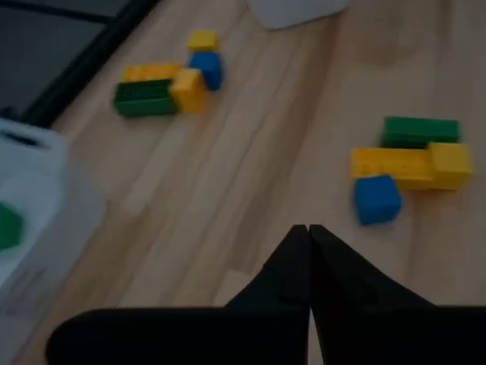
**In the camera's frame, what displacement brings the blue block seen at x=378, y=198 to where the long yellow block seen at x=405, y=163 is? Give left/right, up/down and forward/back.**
Right: 31 millimeters, then up: 29 millimeters, then forward: 24 millimeters

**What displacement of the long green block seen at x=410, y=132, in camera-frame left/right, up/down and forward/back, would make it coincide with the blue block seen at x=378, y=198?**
Left: 37 millimeters, then down: 56 millimeters, then back: 28 millimeters

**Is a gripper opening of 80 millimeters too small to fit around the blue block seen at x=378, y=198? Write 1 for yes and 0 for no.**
0

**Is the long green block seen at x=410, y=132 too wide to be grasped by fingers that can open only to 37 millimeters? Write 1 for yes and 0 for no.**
0

